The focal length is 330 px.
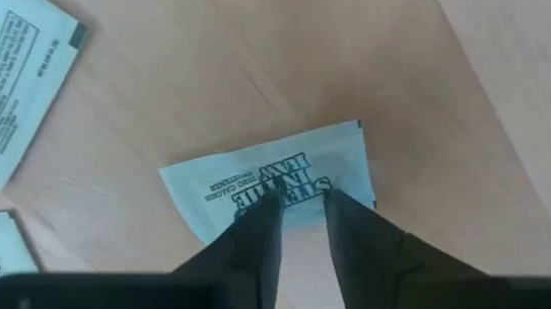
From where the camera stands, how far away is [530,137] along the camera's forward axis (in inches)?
3.58

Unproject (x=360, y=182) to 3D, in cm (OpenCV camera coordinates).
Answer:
(2.4, 0.8, 9.3)

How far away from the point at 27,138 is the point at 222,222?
56 mm

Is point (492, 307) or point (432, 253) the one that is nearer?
point (492, 307)

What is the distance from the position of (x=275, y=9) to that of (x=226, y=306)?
6.2 cm

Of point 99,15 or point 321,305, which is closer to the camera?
point 99,15

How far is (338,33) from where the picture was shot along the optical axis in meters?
0.077

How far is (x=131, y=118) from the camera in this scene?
83 mm

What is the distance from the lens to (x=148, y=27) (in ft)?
0.243

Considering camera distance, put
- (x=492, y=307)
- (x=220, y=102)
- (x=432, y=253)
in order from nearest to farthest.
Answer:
(x=492, y=307)
(x=432, y=253)
(x=220, y=102)

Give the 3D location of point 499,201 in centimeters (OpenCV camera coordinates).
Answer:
(6.7, 1.4, 9.9)

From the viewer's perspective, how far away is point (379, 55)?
79mm

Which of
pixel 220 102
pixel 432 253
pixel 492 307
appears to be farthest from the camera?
pixel 220 102

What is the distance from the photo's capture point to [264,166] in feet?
0.287

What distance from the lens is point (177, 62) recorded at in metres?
0.078

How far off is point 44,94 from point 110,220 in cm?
3.9

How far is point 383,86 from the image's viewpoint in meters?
0.083

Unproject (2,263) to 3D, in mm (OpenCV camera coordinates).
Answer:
(-86, 34, 102)

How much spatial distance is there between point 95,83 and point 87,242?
0.165 feet

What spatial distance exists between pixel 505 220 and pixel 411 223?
30 millimetres

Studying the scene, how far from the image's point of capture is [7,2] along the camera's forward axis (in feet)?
0.231

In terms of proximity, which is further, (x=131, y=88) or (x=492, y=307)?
(x=131, y=88)

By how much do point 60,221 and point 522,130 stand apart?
0.133m
